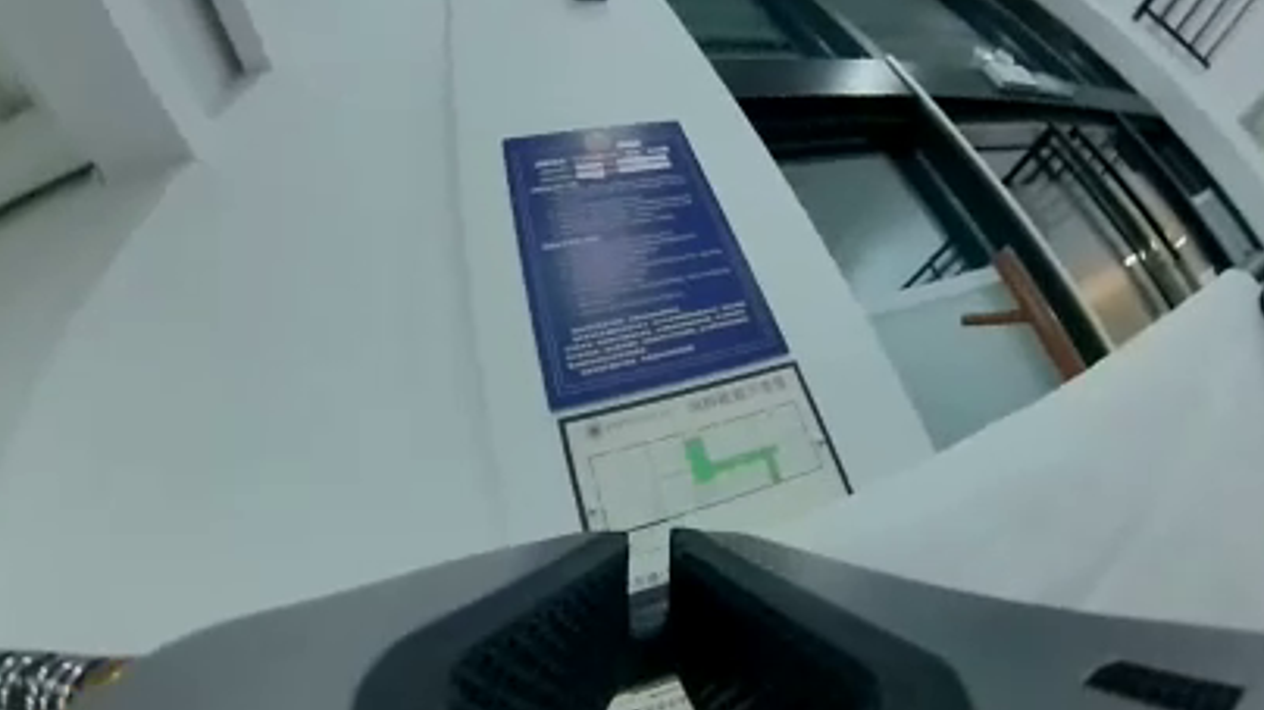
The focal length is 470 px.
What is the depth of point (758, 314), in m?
0.61
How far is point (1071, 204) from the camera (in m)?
1.54
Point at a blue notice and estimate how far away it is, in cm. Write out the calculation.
Pixel: (642, 289)
Edges: (528, 276), (730, 233)
Span in the image = sqrt((730 - 528)^2 + (276 - 233)^2) = 207 px
Physical span ≈ 28.8 cm
Distance from the camera = focal length * physical span / span in the image = 470 * 28.8 / 207 = 65.4 cm
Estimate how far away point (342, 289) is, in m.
0.57
